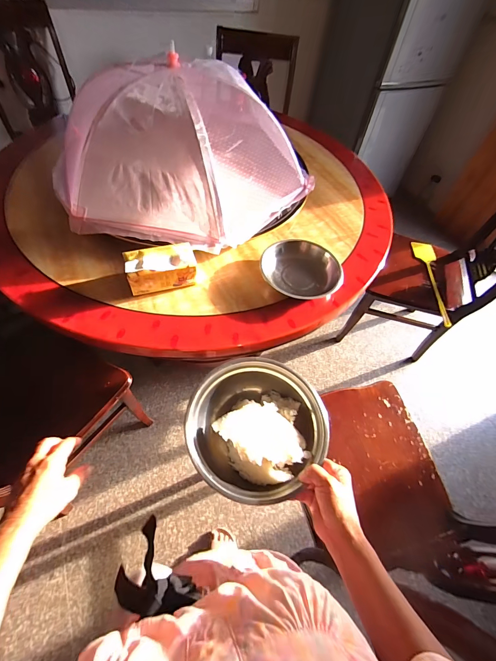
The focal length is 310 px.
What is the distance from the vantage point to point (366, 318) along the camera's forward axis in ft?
5.442

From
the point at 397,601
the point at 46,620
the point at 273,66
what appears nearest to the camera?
the point at 397,601

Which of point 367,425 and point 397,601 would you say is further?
point 367,425

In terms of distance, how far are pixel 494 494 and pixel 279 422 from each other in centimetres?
128.9

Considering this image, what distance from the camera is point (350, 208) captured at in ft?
3.335

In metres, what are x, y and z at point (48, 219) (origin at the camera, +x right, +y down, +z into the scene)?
(-0.549, -0.306, 0.862)

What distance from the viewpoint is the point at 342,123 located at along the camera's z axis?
1.901m

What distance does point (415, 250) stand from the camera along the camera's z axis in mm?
1474

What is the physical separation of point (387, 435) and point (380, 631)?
26.92 inches

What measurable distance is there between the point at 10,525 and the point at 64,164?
0.939m

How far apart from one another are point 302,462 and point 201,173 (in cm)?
65.9

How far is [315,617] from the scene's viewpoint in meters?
0.262

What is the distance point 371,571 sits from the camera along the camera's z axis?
1.134 feet

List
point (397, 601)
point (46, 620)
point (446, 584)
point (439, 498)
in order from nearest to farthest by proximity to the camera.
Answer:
1. point (397, 601)
2. point (446, 584)
3. point (439, 498)
4. point (46, 620)

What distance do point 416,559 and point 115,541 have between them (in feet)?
3.149

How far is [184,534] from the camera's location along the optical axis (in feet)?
3.677

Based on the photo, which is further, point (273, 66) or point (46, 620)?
point (273, 66)

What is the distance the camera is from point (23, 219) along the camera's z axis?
855mm

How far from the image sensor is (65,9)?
1341mm

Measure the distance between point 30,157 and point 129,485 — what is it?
1.194 meters

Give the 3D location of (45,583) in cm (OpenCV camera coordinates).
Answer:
(-65.6, 81.9, 101.7)

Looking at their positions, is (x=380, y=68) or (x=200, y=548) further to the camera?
(x=380, y=68)

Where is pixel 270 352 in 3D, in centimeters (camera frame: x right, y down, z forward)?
(11.2, 11.3, 158.6)
